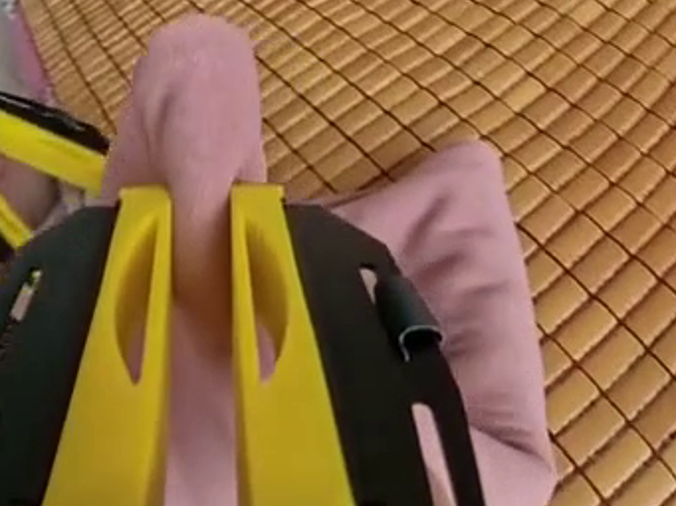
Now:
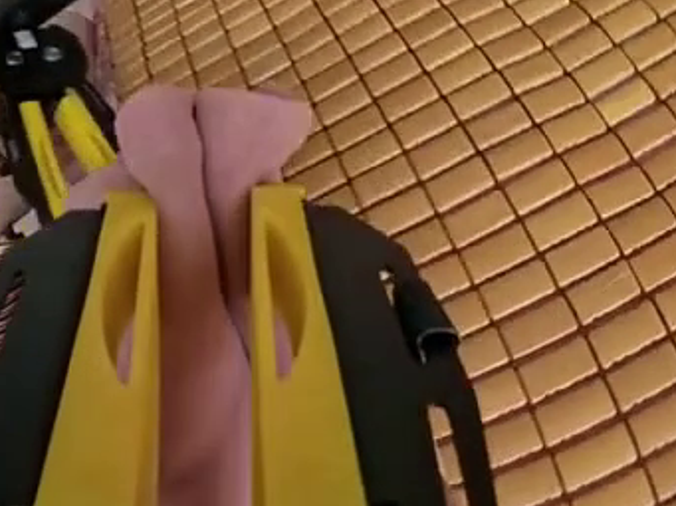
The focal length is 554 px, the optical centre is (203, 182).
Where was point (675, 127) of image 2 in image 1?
[564, 104]
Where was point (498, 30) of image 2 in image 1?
[413, 61]
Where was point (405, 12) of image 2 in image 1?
[337, 58]
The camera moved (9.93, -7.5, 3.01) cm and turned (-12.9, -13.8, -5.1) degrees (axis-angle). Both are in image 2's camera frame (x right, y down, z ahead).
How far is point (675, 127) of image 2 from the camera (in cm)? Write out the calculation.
In image 1: (564, 104)
Lens distortion: too large to triangulate
Depth by eye ≈ 25.0 cm
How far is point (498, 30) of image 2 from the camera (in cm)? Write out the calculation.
In image 1: (413, 61)
Lens distortion: too large to triangulate
Depth by eye ≈ 33.7 cm
